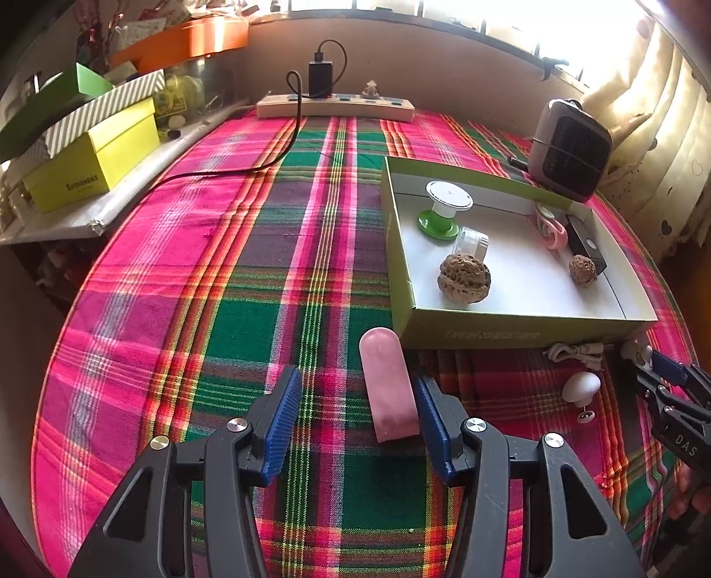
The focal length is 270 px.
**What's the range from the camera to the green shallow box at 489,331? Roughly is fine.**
0.12 meters

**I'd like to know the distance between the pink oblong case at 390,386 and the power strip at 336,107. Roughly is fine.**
0.42 meters

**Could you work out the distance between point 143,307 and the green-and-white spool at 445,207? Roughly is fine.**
0.21 meters

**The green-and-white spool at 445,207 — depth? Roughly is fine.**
0.16 meters

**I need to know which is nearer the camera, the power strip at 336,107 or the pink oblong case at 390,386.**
the pink oblong case

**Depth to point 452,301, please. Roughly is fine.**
0.15 meters

